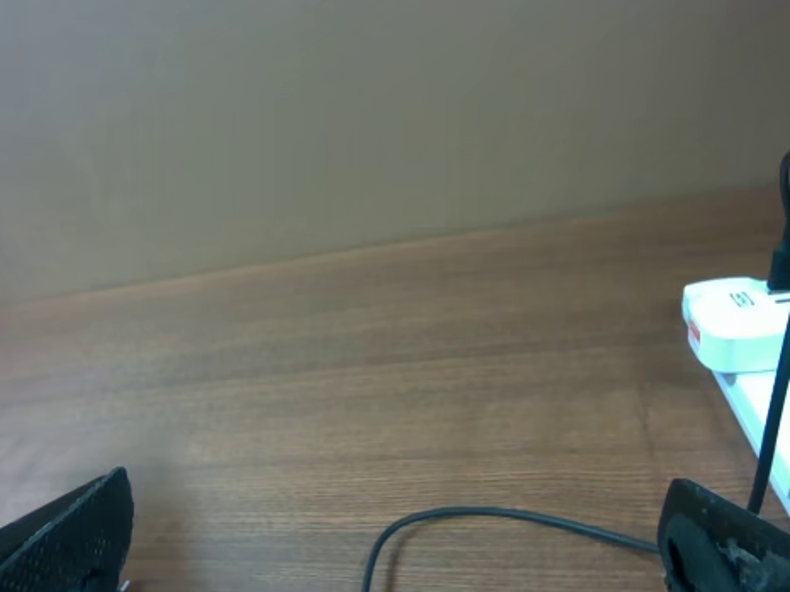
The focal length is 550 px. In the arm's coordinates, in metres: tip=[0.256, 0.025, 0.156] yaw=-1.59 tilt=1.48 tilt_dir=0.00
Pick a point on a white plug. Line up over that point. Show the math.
White plug: pixel (734, 314)
Where the gripper would land: below the picture
Offset right in the picture ≈ 0.162 m
Offset up in the picture ≈ 0.190 m
Picture right, in the arm's axes = (cos(yaw), sin(yaw)) = (cos(-1.59), sin(-1.59)) = (-0.019, -1.000)
Picture up, in the arm's axes = (-sin(yaw), cos(yaw)) = (1.000, -0.019)
Move = offset right × picture right + offset up × picture up = 0.162 × (-0.019, -1.000) + 0.190 × (1.000, -0.019) = (0.187, -0.166) m
New position = tip + move = (0.256, 0.025) + (0.187, -0.166) = (0.443, -0.141) m
Distance to move = √(0.187² + (-0.166)²) = 0.250 m
Lined up to begin with (within 0.02 m)? 0.250 ≥ 0.02, so no
